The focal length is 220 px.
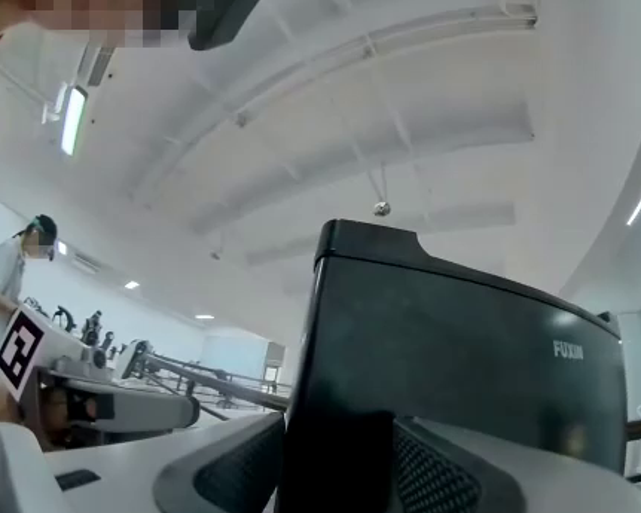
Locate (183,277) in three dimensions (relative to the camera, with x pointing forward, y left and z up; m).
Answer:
(4.852, 3.192, -0.392)

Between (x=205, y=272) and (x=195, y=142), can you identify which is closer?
(x=195, y=142)

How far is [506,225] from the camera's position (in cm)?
311.5

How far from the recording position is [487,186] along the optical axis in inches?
108.56

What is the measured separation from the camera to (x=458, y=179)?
281.8cm

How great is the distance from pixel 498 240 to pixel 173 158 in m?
5.45

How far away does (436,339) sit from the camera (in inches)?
3.68

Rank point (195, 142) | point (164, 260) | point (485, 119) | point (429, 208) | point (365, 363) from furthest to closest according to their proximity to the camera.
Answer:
point (164, 260), point (429, 208), point (195, 142), point (485, 119), point (365, 363)

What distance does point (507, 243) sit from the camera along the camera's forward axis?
3.44 m

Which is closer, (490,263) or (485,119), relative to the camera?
(485,119)

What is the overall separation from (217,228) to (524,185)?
17.350ft

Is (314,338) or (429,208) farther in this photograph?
(429,208)

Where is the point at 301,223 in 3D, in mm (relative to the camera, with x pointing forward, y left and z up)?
(4182, 357, 606)

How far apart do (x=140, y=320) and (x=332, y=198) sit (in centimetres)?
519.4

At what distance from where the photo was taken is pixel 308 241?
4.55 m

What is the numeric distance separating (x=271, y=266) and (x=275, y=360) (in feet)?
8.74

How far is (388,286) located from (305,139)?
121.85 inches

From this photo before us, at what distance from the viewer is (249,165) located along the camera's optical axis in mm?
3227

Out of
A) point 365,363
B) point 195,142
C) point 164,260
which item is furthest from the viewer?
point 164,260

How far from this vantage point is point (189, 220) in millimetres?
4414

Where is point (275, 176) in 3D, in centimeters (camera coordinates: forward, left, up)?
(336.6, 67.0, 121.5)

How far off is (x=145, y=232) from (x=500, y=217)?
6668mm

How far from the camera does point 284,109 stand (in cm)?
245.3
